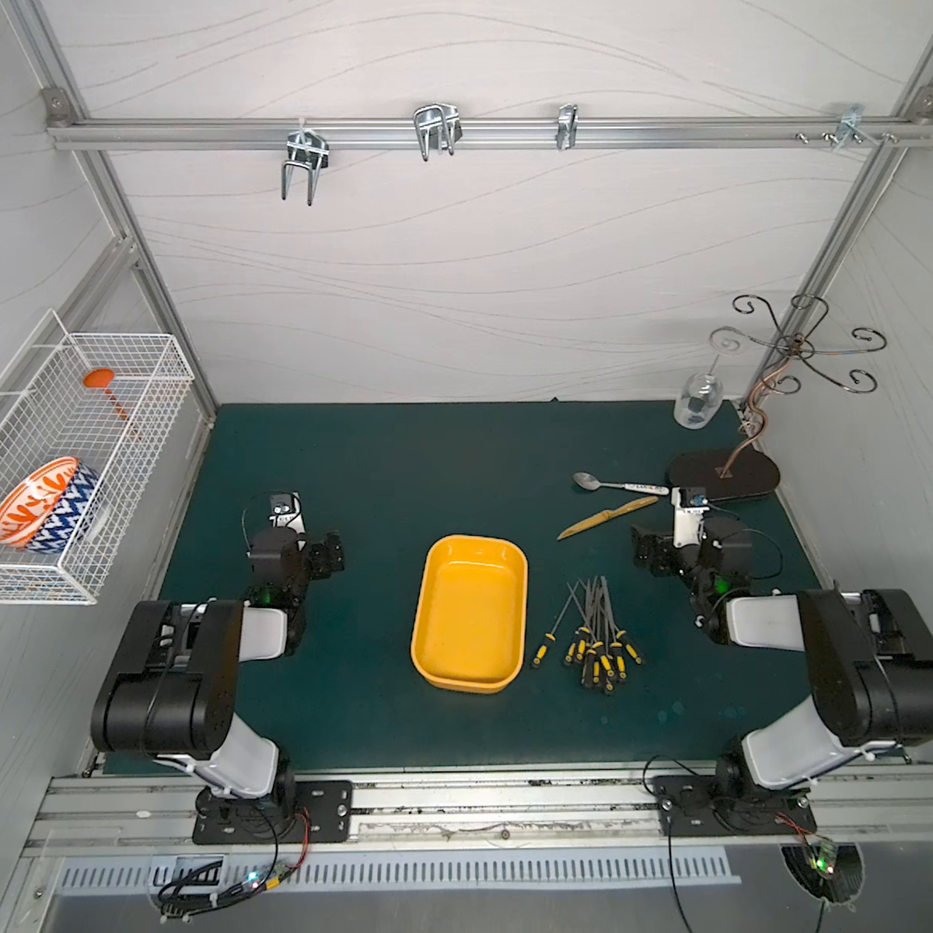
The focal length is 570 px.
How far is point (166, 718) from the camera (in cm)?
44.7
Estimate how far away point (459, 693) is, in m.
0.85
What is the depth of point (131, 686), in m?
0.46
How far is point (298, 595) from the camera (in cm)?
78.0
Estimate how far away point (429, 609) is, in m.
0.93
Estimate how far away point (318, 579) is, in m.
0.88
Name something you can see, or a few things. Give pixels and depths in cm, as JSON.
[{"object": "spoon with white cartoon handle", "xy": [580, 479], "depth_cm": 109.5}]
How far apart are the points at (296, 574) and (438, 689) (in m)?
0.27
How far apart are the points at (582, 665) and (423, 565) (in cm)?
28.8
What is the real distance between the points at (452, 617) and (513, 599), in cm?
10.4
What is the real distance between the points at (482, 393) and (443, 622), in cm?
52.4
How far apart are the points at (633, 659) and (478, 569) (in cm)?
28.1
